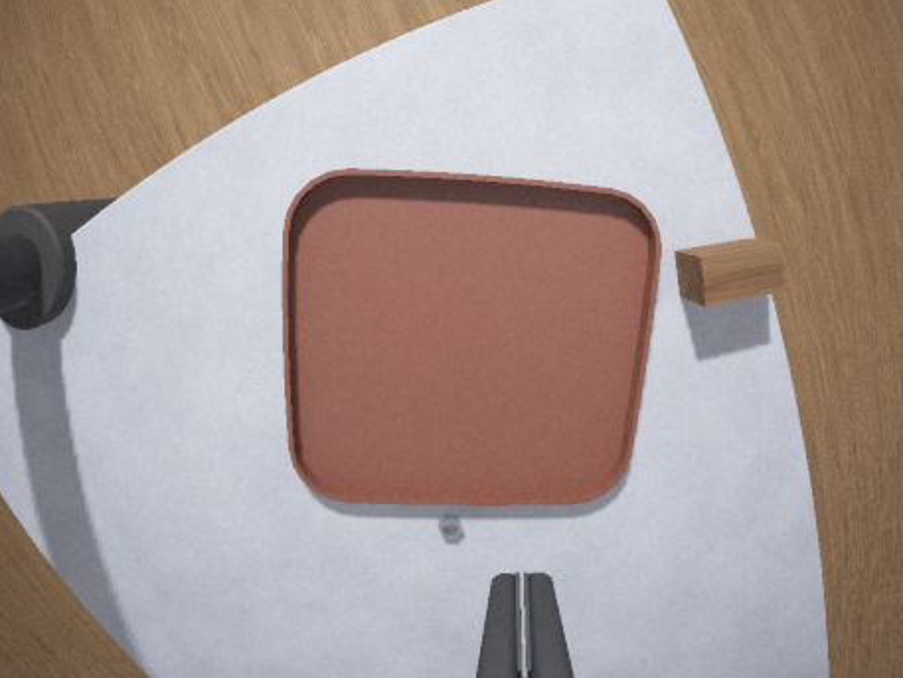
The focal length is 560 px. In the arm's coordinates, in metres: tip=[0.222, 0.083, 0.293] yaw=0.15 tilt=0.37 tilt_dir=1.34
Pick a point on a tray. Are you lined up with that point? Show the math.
Tray: at (465, 337)
Going straight down, the gripper lands at: (458, 328)
Gap right in the image ≈ 0.004 m
Gap up in the image ≈ -0.006 m
Image right, in the arm's axes = (cos(yaw), sin(yaw)) = (cos(0.15), sin(0.15)) = (0.989, 0.149)
Image up, in the arm's axes = (-sin(yaw), cos(yaw)) = (-0.149, 0.989)
Move = gap right × image right + gap up × image up = 0.004 × (0.989, 0.149) + (-0.006) × (-0.149, 0.989) = (0.005, -0.005) m
New position = tip + move = (0.222, 0.083) + (0.005, -0.005) = (0.227, 0.078) m
Length of the move = √(0.005² + (-0.005)²) = 0.007 m
Lined up (within 0.02 m)? 0.007 < 0.02, so yes
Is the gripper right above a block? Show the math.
Block: at (730, 271)
Going straight down, the gripper lands at: (458, 328)
Gap right in the image ≈ 0.172 m
Gap up in the image ≈ 0.037 m
Image right, in the arm's axes = (cos(yaw), sin(yaw)) = (cos(0.15), sin(0.15)) = (0.989, 0.149)
Image up, in the arm's axes = (-sin(yaw), cos(yaw)) = (-0.149, 0.989)
Move = gap right × image right + gap up × image up = 0.172 × (0.989, 0.149) + 0.037 × (-0.149, 0.989) = (0.165, 0.062) m
New position = tip + move = (0.222, 0.083) + (0.165, 0.062) = (0.387, 0.145) m
Length of the move = √(0.165² + 0.062²) = 0.176 m
Lined up (within 0.02 m)? 0.176 ≥ 0.02, so no
